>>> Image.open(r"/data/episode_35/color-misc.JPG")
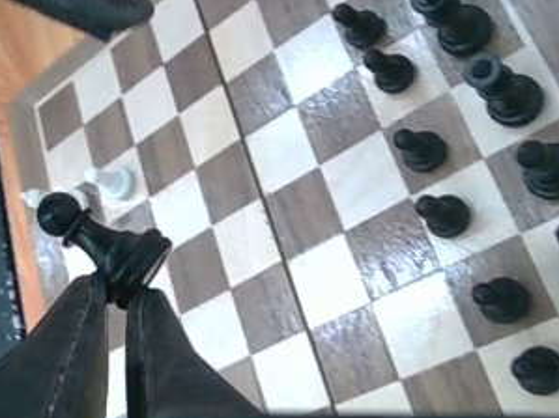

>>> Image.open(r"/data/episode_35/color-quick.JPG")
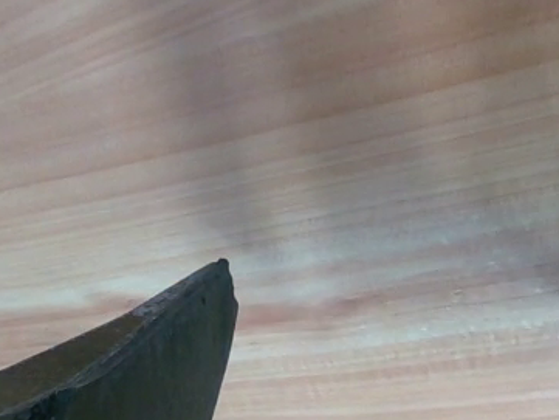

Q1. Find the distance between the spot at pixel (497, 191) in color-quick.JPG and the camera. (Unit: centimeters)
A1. 13 cm from the camera.

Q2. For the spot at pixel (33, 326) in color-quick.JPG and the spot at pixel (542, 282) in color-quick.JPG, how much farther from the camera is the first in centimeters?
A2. Roughly 6 cm farther from the camera.

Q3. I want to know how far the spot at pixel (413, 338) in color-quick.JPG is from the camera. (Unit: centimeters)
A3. 17 cm, roughly.

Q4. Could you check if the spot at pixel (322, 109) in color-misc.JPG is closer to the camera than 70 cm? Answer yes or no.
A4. yes

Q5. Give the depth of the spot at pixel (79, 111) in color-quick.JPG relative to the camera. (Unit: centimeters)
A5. The depth is 16 cm.

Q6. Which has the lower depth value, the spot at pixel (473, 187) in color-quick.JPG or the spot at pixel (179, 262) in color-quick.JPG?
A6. The spot at pixel (473, 187) in color-quick.JPG is closer to the camera.

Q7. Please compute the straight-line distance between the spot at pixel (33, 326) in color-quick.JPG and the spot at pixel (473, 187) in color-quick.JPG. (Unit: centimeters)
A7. That's roughly 14 cm.

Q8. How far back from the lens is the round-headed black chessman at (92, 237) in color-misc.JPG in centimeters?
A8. Somewhere near 14 cm.

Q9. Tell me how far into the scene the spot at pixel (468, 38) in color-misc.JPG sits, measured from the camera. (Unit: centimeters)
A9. 31 cm.

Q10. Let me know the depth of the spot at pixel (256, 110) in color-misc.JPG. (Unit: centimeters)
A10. Somewhere near 36 cm.

